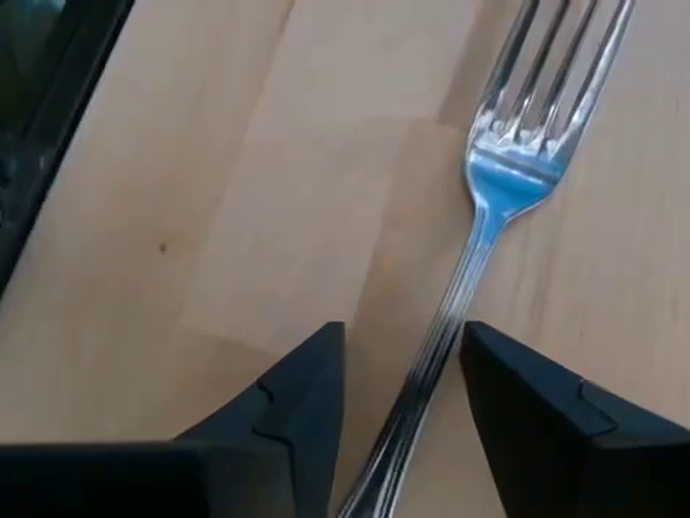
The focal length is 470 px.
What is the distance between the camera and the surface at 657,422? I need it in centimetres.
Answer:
~6.0 centimetres
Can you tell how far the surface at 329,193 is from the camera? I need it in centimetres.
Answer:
~12.3 centimetres
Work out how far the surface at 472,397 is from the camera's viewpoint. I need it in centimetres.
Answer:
~9.7 centimetres
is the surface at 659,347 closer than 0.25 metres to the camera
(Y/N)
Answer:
Y
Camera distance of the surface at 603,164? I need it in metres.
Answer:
~0.115 metres
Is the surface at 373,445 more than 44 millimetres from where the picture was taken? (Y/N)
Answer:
Y
